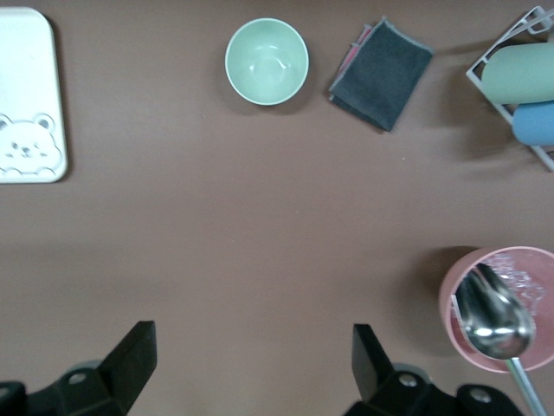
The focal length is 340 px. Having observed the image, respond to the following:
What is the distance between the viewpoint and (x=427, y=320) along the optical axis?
57.6cm

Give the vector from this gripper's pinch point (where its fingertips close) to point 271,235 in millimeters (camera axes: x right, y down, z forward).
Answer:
(-2, -16, 398)

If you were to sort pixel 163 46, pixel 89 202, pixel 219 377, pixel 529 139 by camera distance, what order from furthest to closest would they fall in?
pixel 219 377 → pixel 89 202 → pixel 163 46 → pixel 529 139

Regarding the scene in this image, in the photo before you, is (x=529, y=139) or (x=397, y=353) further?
(x=397, y=353)

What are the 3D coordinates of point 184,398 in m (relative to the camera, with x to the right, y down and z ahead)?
(-0.172, 0.343, 0.604)

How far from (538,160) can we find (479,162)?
9.5 centimetres

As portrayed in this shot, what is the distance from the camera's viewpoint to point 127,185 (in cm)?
55.5

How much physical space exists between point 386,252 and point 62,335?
23.16 inches

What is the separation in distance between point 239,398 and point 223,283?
0.711 feet

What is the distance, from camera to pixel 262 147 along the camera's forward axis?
54.3 centimetres

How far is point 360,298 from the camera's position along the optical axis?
0.574 metres

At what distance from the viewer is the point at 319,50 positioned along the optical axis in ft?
1.709

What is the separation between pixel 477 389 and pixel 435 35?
1.835 feet

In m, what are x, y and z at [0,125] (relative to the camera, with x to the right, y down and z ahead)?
(-0.457, -0.138, 0.544)

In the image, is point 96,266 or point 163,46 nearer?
point 163,46

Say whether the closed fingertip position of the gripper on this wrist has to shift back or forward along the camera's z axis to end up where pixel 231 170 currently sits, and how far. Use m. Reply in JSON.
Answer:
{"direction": "forward", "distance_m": 0.385}

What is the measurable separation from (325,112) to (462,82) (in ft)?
0.720

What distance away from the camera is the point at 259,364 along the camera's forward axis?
1.945 feet

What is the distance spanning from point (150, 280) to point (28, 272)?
214 mm

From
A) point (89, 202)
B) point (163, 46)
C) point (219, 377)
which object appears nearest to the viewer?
point (163, 46)

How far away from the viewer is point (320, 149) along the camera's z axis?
0.542 metres

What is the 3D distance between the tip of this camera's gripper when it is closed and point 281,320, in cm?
43.9

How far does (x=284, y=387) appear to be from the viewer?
1.961 ft

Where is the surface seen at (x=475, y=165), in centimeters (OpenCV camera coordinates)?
(31.9, -7.2, 54.0)

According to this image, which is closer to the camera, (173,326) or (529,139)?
(529,139)

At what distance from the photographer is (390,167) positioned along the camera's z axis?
0.543m

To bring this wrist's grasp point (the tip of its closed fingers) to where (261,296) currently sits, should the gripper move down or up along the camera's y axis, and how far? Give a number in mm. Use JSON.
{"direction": "down", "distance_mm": 91}
